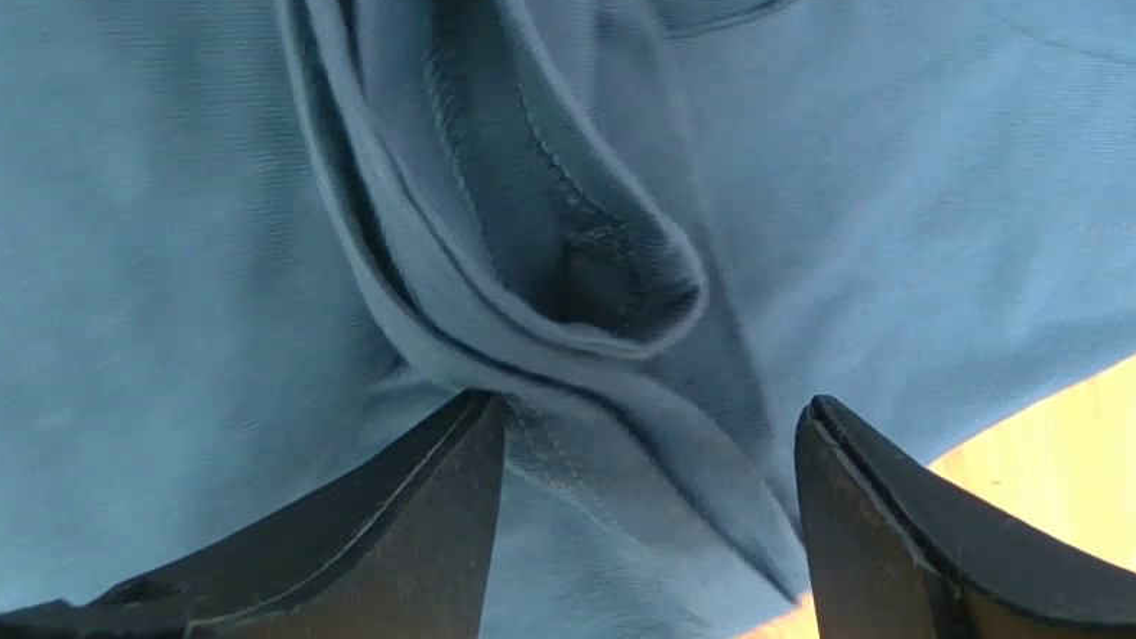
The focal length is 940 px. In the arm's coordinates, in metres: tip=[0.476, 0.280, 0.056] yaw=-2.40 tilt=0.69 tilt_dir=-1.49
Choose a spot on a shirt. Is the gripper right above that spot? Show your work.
Shirt: pixel (65, 109)
Where the gripper would land: (620, 384)
Gap right in the image ~ -0.074 m
Gap up in the image ~ 0.050 m
Image right, in the arm's axes = (cos(yaw), sin(yaw)) = (cos(-2.40), sin(-2.40)) = (-0.737, -0.675)
Image up, in the arm's axes = (-sin(yaw), cos(yaw)) = (0.675, -0.737)
Move = gap right * image right + gap up * image up = -0.074 * (-0.737, -0.675) + 0.050 * (0.675, -0.737) = (0.088, 0.013) m
Goal = tip + move = (0.476, 0.280) + (0.088, 0.013) = (0.564, 0.293) m
Distance to move = sqrt(0.088**2 + 0.013**2) = 0.089 m
Lined up (within 0.02 m)? 0.089 >= 0.02, so no
